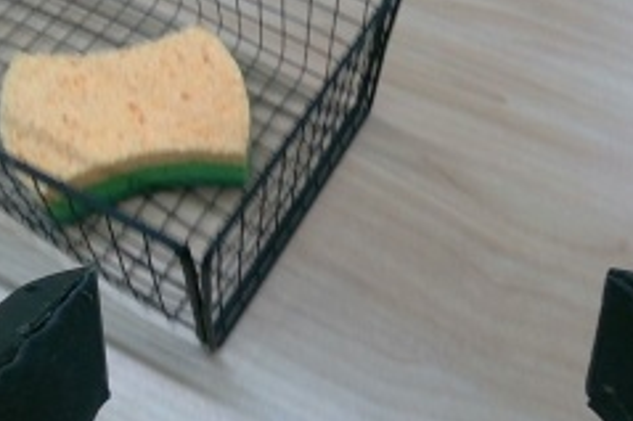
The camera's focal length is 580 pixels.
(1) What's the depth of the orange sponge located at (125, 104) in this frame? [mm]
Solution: Approx. 237 mm
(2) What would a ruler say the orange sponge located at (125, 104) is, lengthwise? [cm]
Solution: Approx. 9.9 cm
